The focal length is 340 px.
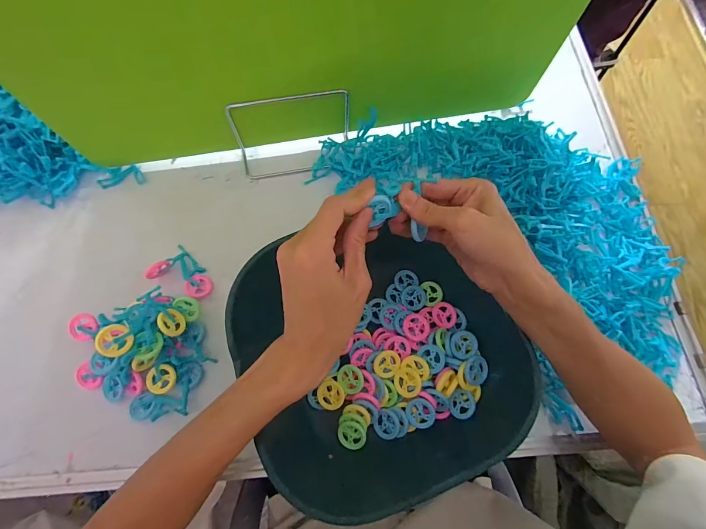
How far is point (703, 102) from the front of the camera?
1.119 m

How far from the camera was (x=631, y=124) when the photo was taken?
1.120 metres

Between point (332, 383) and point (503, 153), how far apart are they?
13.72 inches

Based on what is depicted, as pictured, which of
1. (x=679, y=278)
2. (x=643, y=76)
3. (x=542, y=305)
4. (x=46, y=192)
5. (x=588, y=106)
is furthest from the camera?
(x=643, y=76)

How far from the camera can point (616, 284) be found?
404 millimetres

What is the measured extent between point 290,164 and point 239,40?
15.6cm

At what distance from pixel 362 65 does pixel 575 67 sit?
0.358 metres

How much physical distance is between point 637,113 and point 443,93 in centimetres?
110.5

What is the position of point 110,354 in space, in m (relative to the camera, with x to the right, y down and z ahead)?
(-0.229, 0.085, 0.319)

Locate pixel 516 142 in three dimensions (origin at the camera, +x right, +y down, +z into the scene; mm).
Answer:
(217, -162, 449)

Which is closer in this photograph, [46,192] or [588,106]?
[46,192]

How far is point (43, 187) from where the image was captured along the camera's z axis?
0.428m

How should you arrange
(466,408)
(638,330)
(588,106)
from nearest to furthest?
(466,408) < (638,330) < (588,106)

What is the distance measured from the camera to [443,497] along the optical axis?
1.232 feet

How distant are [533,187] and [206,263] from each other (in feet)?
1.382

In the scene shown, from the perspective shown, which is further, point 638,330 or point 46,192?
point 46,192

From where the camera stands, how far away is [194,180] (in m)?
0.449

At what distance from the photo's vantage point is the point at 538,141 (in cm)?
43.2

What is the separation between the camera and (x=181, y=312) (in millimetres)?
366

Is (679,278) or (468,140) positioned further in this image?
(679,278)

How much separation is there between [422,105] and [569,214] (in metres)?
0.240

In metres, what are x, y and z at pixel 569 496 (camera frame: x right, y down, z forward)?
(0.394, 0.422, 0.614)

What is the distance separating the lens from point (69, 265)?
411 mm
